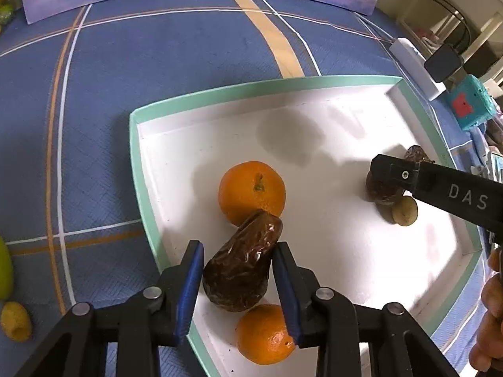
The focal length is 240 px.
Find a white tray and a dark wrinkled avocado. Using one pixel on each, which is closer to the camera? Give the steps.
White tray: at (311, 83), depth ≈ 17.7 cm
Dark wrinkled avocado: at (242, 263), depth ≈ 9.9 cm
Compare the depths: 9.9 < 17.7
Closer: dark wrinkled avocado
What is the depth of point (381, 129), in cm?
20.8
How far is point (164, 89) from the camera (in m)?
0.170
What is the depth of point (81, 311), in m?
0.060
